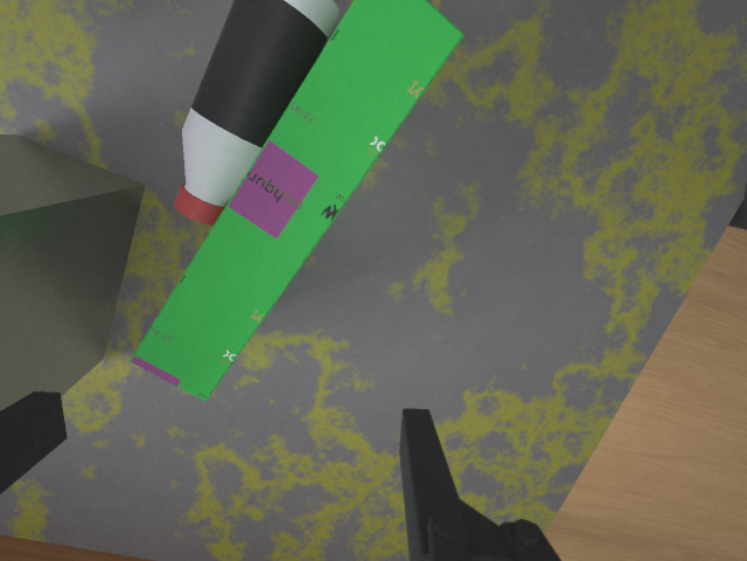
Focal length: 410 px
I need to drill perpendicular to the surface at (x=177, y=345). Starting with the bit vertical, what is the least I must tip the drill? ~0 degrees.
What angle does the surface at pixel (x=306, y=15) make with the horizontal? ~35 degrees.
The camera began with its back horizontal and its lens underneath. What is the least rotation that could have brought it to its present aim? ~19 degrees.
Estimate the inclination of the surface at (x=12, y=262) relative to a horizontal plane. ~90 degrees.
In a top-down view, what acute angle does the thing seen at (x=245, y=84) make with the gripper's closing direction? ~63 degrees.
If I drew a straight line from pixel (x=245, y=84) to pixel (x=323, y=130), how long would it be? ~7.9 cm.
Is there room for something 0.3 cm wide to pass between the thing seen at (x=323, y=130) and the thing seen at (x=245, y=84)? Yes.
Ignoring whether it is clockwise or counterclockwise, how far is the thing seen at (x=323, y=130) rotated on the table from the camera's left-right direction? ~54 degrees.
